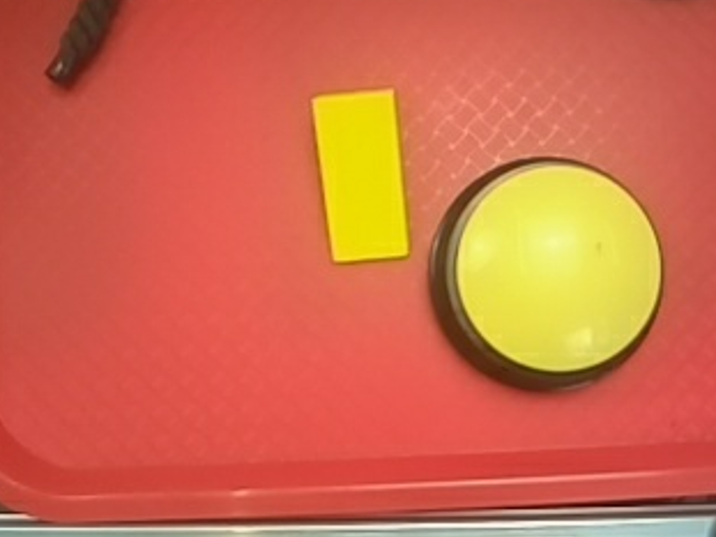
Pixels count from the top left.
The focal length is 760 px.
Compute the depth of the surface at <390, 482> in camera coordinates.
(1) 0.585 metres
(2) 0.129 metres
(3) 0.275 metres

3

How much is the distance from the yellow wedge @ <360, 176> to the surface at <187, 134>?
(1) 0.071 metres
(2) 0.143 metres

1

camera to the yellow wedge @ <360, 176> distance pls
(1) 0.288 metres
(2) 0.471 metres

1

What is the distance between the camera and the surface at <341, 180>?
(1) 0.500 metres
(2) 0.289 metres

2

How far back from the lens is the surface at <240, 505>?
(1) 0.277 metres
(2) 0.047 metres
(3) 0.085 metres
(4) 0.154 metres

1

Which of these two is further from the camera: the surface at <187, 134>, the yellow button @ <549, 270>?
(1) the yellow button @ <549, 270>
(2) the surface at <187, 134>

2

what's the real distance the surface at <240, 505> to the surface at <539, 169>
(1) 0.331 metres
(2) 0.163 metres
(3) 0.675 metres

2

